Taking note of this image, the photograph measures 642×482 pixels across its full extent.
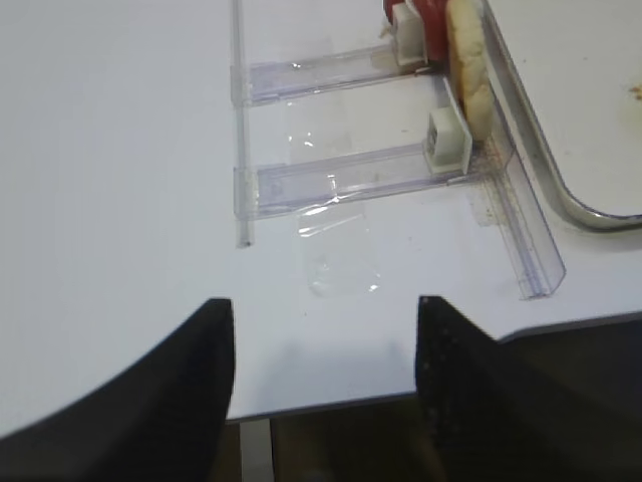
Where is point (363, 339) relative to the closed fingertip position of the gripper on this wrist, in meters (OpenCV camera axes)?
(0.022, 0.041, 0.156)

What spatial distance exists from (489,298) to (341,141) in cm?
14.7

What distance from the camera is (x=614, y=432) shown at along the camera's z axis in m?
0.063

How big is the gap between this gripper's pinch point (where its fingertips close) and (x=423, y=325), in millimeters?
24

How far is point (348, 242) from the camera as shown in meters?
0.309

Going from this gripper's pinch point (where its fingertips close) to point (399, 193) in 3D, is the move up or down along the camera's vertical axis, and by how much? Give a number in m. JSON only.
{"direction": "up", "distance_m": 0.044}

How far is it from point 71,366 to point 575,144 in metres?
0.341

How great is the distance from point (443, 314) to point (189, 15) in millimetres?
418

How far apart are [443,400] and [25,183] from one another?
14.48 inches

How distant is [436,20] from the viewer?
0.327 m

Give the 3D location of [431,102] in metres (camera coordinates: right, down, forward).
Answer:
(0.079, -0.083, 0.357)

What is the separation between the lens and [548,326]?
0.271 metres

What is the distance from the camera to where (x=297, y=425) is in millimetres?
275

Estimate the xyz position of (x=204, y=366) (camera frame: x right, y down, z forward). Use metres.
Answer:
(-0.023, 0.028, 0.094)

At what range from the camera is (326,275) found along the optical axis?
30.0cm

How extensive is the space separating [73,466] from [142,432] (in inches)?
0.43

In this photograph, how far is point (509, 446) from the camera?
2.64 inches

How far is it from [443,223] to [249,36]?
0.236 m

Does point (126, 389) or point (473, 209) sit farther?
point (473, 209)

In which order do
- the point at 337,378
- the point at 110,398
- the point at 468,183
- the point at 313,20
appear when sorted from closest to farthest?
the point at 110,398
the point at 337,378
the point at 468,183
the point at 313,20

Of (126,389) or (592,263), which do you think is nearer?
(126,389)

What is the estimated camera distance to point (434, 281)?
0.950 feet

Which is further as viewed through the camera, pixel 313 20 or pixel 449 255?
pixel 313 20

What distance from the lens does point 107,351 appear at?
0.959 ft

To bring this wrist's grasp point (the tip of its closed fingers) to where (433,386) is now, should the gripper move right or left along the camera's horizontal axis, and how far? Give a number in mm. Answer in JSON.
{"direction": "right", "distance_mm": 23}

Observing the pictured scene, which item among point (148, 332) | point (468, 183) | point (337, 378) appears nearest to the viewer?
point (337, 378)

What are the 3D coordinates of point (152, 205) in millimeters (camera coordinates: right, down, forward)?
(-117, -9, 341)
